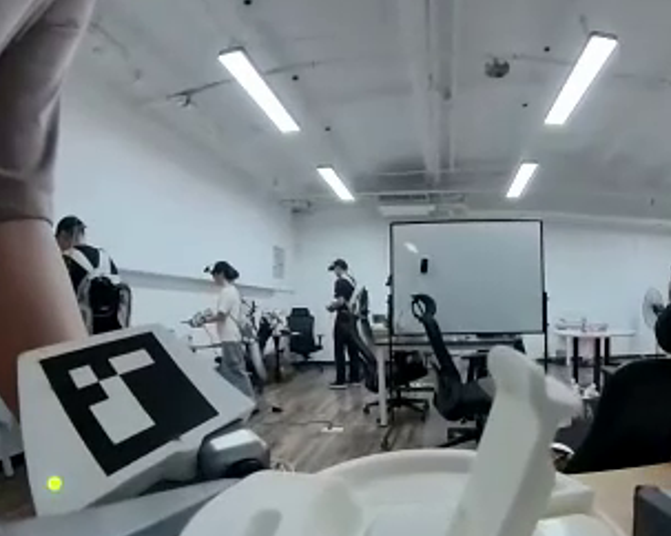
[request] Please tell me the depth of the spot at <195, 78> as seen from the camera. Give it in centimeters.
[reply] Depth: 326.4 centimeters.
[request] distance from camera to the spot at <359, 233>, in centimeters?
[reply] 612.2 centimeters, roughly.
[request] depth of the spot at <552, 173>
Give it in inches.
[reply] Close to 194.5 inches.
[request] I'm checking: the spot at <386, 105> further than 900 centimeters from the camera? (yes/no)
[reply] no
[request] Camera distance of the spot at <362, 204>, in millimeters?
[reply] Roughly 6177 millimeters from the viewpoint.
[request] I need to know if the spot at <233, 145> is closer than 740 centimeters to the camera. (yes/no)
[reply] yes
